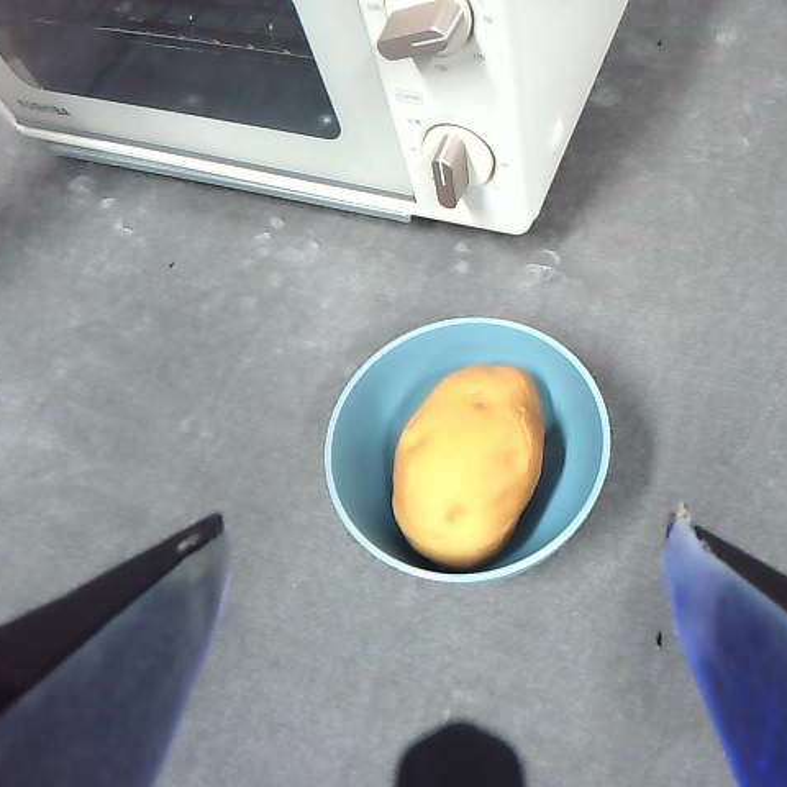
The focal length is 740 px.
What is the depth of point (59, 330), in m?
0.44
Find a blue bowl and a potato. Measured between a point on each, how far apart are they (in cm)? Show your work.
Blue bowl: pixel (359, 430), depth ≈ 33.6 cm
Potato: pixel (469, 466), depth ≈ 30.0 cm
Offset across the image ≈ 5.1 cm
Depth offset = 33.6 − 30.0 = 3.6 cm
Straight-line distance = √(offset across the image² + depth offset²) = √(5.1² + 3.6²) = 6.2 cm
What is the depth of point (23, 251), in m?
0.48
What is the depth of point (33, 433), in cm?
41.2
